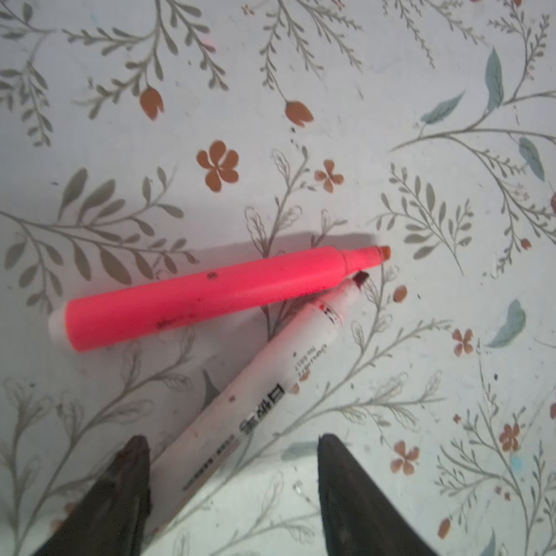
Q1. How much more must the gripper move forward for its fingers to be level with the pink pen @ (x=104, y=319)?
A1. 1.8 centimeters from the fingertips.

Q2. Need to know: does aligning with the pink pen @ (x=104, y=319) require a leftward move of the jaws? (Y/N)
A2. Y

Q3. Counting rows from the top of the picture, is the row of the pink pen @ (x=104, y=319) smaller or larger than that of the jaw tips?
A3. The row number is smaller for the pink pen @ (x=104, y=319).

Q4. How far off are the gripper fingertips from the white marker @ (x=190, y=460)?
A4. Roughly 1.3 centimeters.

